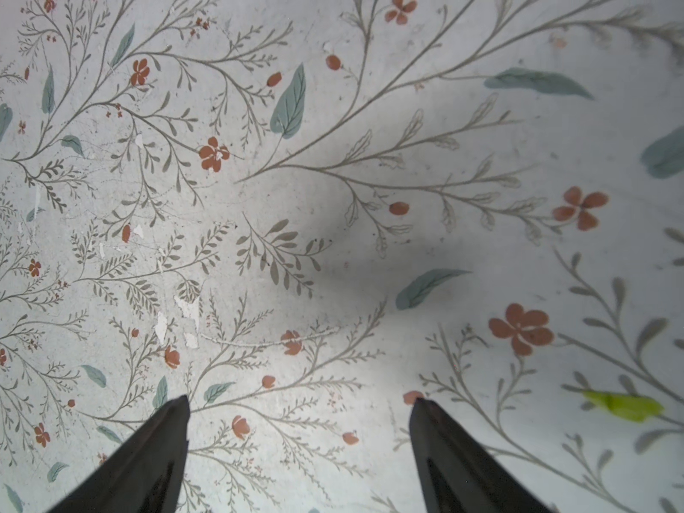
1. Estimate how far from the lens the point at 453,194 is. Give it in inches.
5.2
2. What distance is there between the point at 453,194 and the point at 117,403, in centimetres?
24.4
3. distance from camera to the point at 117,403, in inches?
7.2
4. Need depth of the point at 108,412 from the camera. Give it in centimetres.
18.6
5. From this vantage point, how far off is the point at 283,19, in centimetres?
14.8
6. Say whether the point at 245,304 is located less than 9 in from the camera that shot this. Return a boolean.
True
